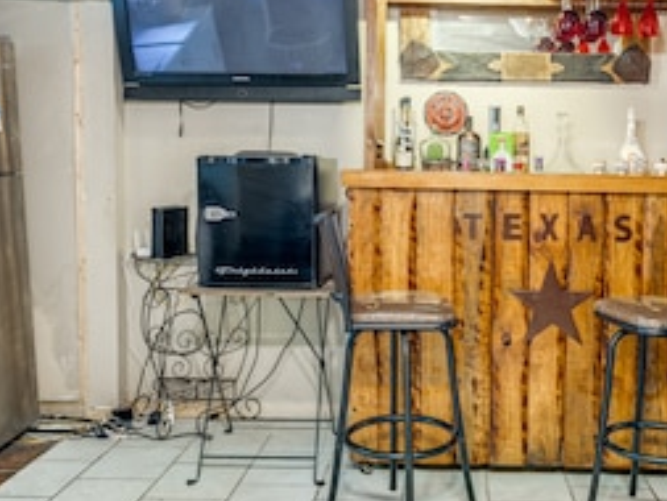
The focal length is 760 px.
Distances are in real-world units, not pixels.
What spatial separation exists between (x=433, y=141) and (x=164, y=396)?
1.66 meters

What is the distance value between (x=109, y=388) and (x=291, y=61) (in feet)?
5.49

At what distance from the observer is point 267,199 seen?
3.10 metres

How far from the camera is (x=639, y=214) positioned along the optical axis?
2.70 m

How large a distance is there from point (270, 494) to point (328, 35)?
182cm

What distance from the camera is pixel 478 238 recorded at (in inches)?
111

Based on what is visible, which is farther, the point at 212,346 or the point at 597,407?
the point at 212,346

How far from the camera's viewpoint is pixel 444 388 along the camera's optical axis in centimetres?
294

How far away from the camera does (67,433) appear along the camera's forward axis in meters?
3.59

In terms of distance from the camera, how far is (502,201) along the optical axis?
2786 millimetres

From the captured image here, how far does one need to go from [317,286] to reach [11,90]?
159cm

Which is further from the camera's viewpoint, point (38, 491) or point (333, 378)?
point (333, 378)

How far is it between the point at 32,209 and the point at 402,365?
6.10ft

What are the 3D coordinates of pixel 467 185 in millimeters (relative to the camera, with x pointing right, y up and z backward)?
(506, 242, -2771)

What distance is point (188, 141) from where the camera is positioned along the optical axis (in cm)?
362

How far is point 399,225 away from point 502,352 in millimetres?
617

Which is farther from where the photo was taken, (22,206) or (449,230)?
(22,206)

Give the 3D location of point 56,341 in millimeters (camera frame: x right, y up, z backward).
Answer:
(-1193, -377, -3725)

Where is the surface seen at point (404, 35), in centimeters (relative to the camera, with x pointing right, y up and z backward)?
(34, 101, -345)

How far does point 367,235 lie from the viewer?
114 inches

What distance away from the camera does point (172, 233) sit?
135 inches
